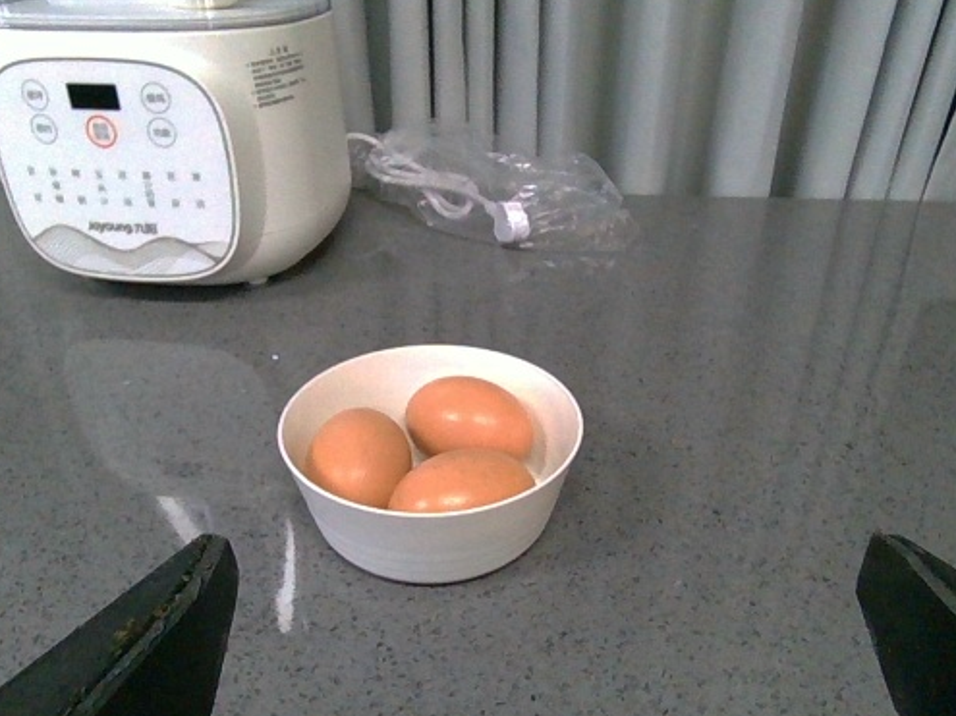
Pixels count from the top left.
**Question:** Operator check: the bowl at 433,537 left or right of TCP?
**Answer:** left

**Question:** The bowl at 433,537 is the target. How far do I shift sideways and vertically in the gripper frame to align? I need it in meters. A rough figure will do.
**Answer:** 0.02 left, 0.11 down

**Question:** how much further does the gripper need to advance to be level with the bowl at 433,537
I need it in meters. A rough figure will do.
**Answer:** 0.12

